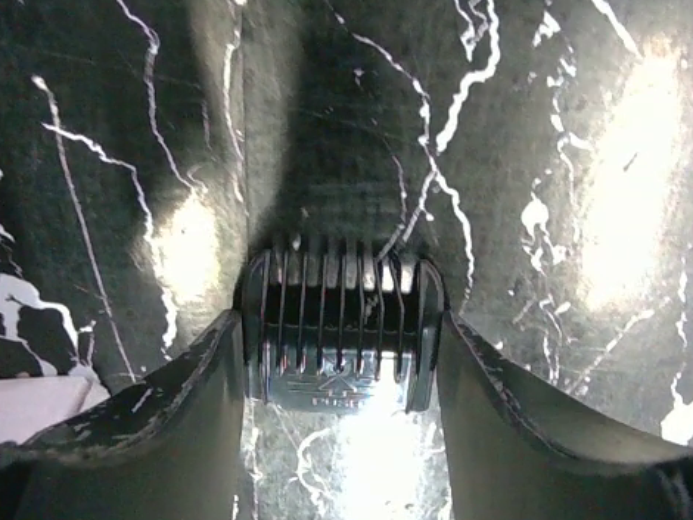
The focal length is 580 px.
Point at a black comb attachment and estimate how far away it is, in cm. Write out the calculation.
Position in the image: (341, 315)
Endpoints: (342, 239), (342, 410)
Apparent span = 410 - 239 = 171 px
Real span ≈ 4.4 cm
Depth = focal length × real span / apparent span = 580 × 4.4 / 171 = 14.9 cm
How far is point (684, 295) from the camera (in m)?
0.144
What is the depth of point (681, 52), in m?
0.115
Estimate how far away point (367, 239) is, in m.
0.139
